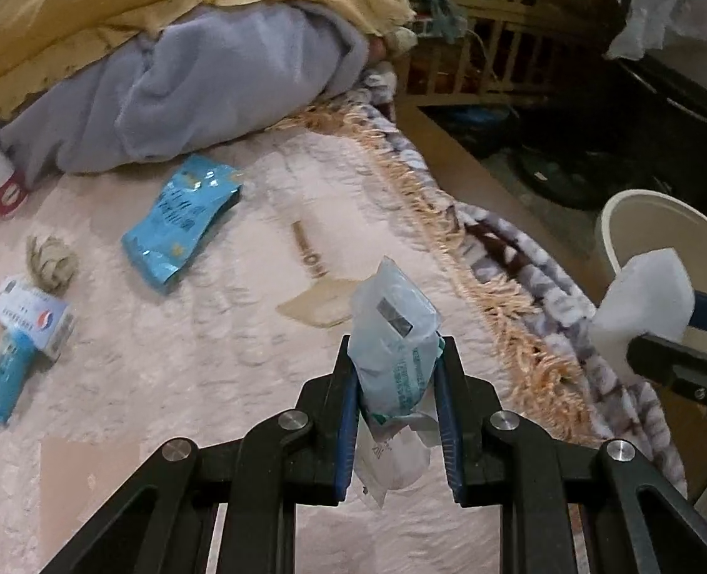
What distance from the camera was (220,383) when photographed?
225mm

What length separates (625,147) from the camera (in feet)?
3.716

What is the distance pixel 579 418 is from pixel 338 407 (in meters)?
0.174

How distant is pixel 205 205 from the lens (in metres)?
0.299

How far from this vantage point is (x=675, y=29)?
59.3 centimetres

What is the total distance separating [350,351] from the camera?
10.1 centimetres

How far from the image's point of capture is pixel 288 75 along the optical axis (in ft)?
1.067

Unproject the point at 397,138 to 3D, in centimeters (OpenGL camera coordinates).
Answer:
(4.2, 14.6, -35.8)

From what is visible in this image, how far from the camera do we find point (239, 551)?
0.157ft

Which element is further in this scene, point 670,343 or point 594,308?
point 594,308

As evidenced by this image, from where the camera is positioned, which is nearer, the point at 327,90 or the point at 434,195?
the point at 434,195

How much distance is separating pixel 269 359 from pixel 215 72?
244 millimetres

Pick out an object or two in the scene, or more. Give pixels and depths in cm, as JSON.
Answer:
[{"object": "blue packet", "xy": [184, 224], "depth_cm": 28.7}, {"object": "bed", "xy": [227, 399], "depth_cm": 21.7}]

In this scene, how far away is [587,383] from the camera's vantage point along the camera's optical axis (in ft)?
0.661

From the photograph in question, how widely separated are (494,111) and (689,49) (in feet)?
2.326

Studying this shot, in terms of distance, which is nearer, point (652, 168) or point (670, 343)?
point (670, 343)

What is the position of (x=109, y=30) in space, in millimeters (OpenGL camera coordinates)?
(-273, 260, -280)

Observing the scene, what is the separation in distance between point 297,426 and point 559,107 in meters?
1.424
